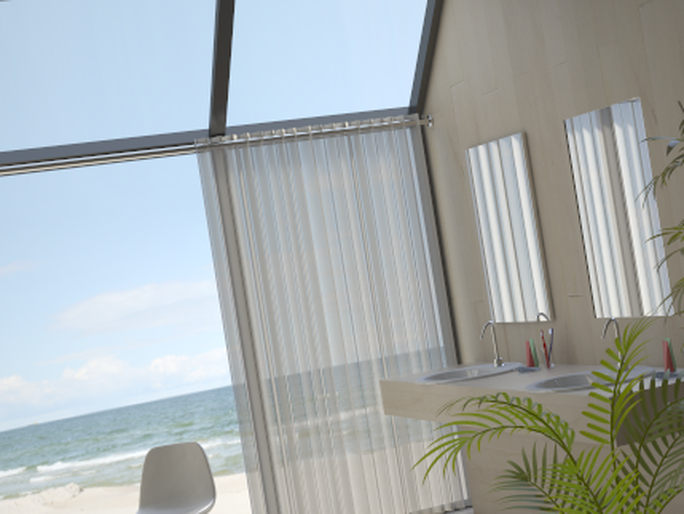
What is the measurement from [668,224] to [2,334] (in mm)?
12651

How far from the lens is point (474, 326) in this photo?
727 cm

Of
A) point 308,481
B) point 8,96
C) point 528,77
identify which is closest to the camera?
point 528,77

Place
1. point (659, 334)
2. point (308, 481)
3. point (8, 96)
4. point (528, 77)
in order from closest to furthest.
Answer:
point (659, 334) < point (528, 77) < point (308, 481) < point (8, 96)

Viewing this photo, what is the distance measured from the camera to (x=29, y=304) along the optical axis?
16920 millimetres

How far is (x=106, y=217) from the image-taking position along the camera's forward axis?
17.1 m

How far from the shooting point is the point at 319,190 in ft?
23.6

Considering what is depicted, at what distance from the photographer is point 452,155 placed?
7.23m

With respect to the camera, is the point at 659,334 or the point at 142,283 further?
the point at 142,283

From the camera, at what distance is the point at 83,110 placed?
56.2ft

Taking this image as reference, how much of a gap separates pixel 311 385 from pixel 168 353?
10.3 m

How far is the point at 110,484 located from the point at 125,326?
186 centimetres

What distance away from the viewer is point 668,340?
5.32m

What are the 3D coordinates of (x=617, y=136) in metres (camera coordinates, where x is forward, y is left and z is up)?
(5.61, -1.11, 0.49)

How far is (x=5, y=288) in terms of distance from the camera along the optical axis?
664 inches

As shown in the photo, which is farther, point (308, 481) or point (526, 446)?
point (308, 481)

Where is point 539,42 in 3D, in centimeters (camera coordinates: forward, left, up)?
(613, -87, 94)

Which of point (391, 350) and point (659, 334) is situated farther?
point (391, 350)

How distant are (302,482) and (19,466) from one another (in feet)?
34.2

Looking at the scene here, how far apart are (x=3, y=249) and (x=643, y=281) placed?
40.7ft

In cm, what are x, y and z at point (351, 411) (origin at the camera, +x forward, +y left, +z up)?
(719, -5, -78)

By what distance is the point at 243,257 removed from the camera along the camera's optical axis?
23.3 feet

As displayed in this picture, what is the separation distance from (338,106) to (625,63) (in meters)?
12.1
